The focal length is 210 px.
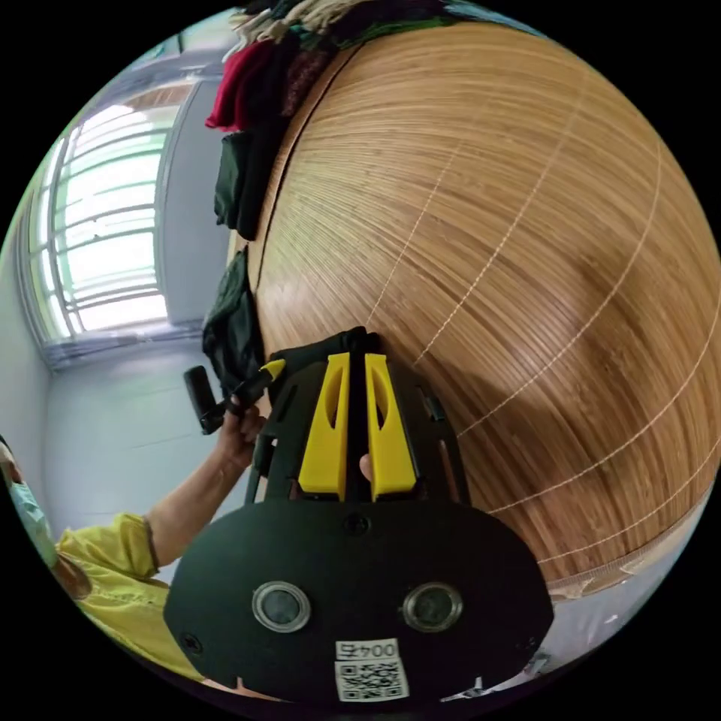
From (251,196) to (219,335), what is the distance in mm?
491

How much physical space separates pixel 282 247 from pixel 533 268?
1.583 ft

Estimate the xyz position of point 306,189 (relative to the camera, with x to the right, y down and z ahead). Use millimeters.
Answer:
(-107, -335, 305)

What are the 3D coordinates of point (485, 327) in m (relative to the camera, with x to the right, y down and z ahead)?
(0.097, -0.031, 0.145)

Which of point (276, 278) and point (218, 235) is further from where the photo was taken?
point (218, 235)

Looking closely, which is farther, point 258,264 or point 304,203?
point 258,264

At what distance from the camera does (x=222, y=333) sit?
0.668 m

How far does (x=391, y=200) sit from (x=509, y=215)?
0.128 meters

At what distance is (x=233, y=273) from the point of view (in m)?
0.678

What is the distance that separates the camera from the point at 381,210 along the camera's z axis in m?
0.197

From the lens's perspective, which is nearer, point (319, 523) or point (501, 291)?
point (319, 523)

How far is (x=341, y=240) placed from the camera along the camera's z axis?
0.857 feet

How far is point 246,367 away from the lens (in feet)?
2.224

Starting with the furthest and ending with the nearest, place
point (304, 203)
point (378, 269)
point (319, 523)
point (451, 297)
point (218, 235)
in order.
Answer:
1. point (218, 235)
2. point (304, 203)
3. point (378, 269)
4. point (451, 297)
5. point (319, 523)

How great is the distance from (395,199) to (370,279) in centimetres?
9.7

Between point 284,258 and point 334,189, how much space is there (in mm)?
218

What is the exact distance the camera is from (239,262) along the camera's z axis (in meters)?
0.670

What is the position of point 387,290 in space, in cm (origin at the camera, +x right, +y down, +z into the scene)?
(2.8, -8.2, 21.7)

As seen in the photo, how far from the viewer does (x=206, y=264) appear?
155.0 cm

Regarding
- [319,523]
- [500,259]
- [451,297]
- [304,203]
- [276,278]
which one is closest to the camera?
[319,523]

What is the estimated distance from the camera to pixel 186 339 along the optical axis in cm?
199.7

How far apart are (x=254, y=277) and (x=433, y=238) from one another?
2.064 ft

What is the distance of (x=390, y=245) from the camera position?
0.201 meters
